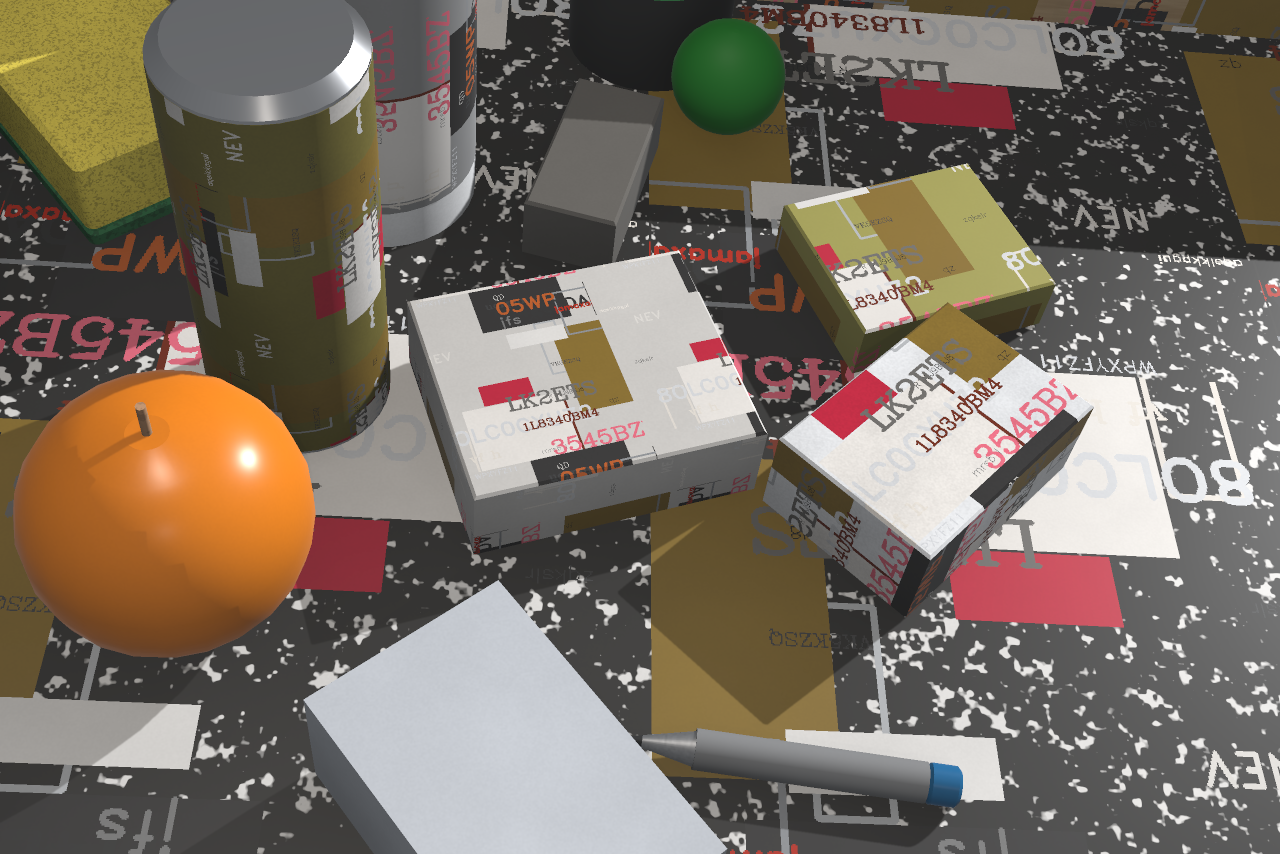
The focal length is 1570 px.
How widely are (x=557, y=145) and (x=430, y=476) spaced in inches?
4.94

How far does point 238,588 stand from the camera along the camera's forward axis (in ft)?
1.251

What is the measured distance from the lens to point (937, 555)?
423 millimetres

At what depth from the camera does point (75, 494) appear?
0.370 m

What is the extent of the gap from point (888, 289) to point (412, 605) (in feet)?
0.587

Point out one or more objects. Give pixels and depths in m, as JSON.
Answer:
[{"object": "block", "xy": [592, 175], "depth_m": 0.509}]

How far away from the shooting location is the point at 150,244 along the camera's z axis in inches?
19.90

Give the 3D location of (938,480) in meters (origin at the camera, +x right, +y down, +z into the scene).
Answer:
(0.083, 0.015, 0.436)

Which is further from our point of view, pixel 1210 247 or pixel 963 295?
pixel 1210 247

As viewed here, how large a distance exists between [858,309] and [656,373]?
74 millimetres

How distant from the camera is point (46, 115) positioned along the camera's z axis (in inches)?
19.21

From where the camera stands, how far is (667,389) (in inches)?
17.77

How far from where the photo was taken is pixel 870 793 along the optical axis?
405 millimetres

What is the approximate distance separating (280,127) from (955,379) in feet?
0.683

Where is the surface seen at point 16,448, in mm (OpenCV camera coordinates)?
(-179, 6, 453)

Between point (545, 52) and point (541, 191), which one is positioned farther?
point (545, 52)

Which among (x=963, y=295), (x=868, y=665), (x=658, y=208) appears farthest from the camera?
(x=658, y=208)

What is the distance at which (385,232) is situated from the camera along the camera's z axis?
0.509m
